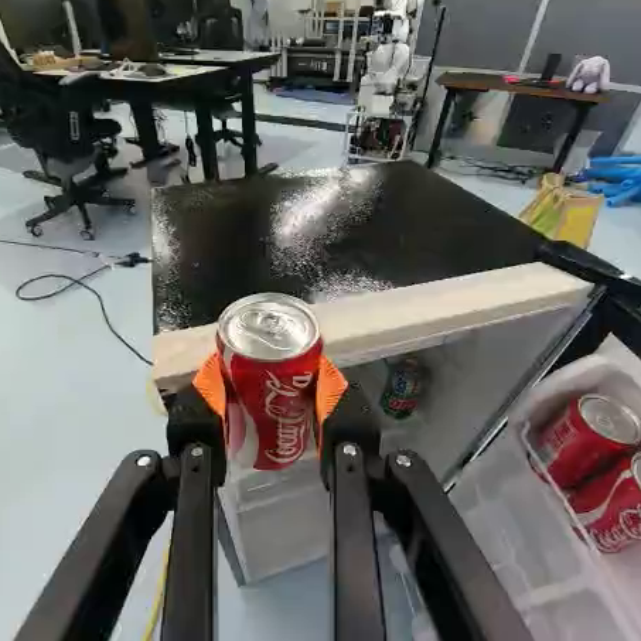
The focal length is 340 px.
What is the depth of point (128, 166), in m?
2.961
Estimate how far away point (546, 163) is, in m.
2.761
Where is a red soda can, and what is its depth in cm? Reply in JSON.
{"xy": [269, 418], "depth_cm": 18.6}
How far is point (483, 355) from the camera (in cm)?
48.7
